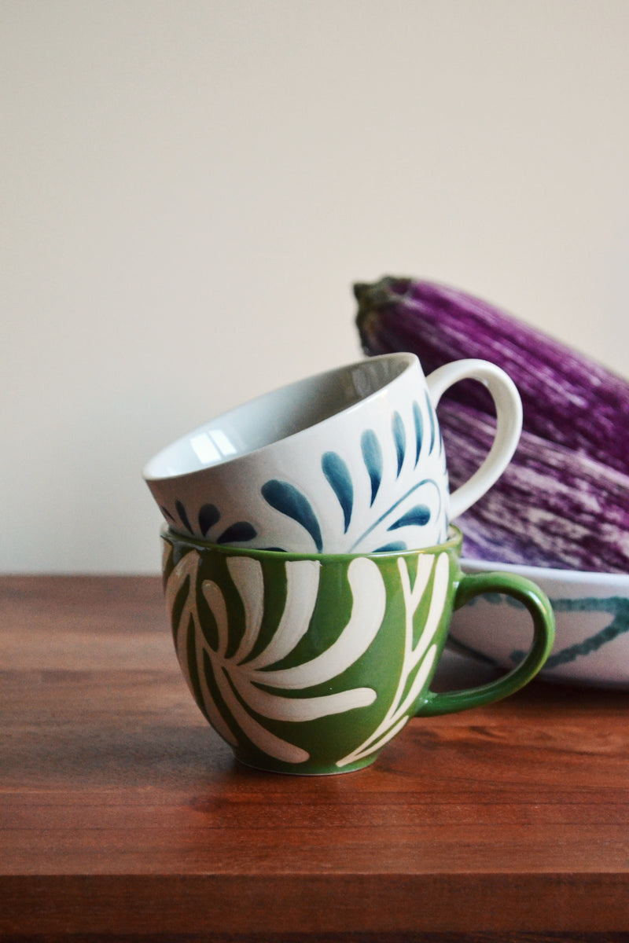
### What is the depth value of the point at (294, 678)? (Unit: m) A rough figure will do.
0.45

### Could you estimate how far the ceramic mug at pixel (326, 646) is from the camera? (Unit: m) A rough figure will do.
0.44

### Where along the depth axis is the white mug at pixel (332, 463), counting from the camera? (Unit: m) A rough figure will do.
0.43

### Are the camera and the point at (248, 710) separated by more than 0.2 m?
Yes

### I want to know how far the mug rim at pixel (318, 557) is from the camera. (Unit: m) A rough figure will do.
0.44

### What's the depth to the point at (503, 764)? (Unit: m) A rough figure will do.
0.49

